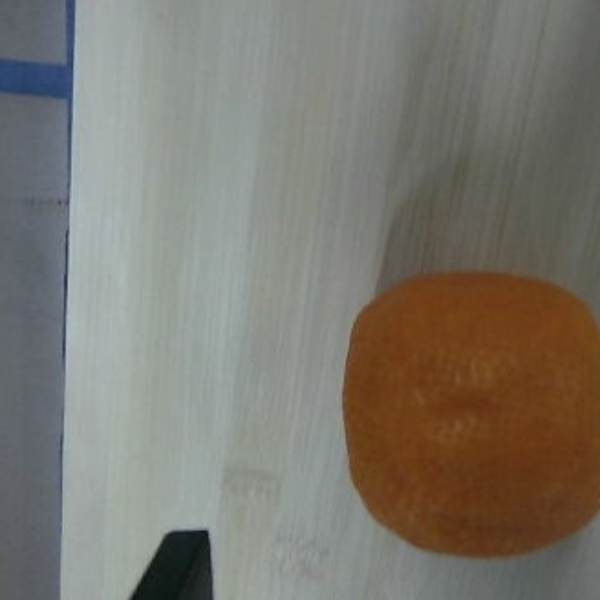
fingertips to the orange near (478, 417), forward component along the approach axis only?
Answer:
1.5 in.
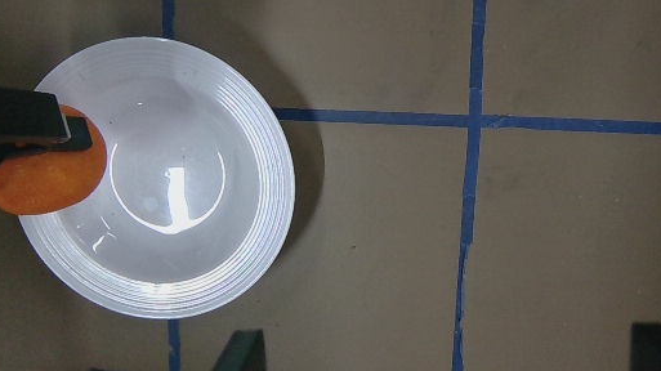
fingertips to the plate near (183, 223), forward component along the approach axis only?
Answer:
12.9 in.
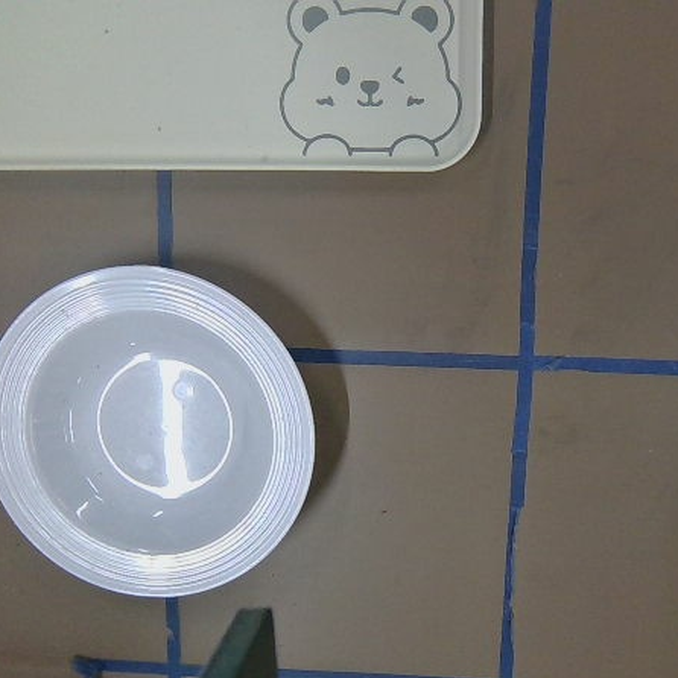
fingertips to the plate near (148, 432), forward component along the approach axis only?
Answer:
12.9 in.
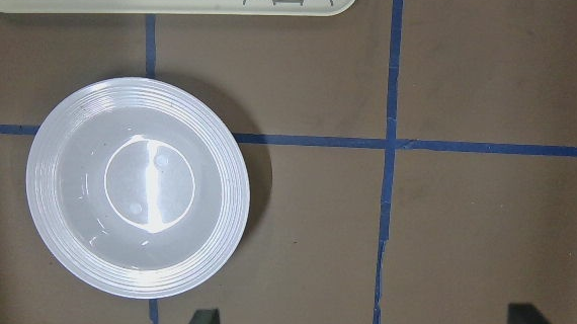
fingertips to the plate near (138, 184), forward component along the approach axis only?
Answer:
12.9 in.
